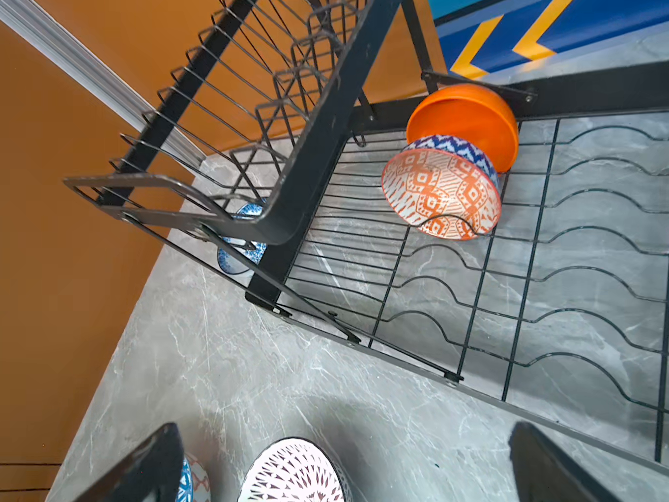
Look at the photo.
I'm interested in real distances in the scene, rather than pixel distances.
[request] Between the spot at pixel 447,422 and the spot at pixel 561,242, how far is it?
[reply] 7.4 in.
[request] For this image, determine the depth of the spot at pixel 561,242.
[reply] 11.9 in.
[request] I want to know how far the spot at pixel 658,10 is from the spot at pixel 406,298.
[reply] 16.6 in.
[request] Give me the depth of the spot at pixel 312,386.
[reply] 14.8 in.
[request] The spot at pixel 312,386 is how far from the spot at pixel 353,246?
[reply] 6.6 in.
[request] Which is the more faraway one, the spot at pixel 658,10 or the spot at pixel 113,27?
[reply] The spot at pixel 113,27.
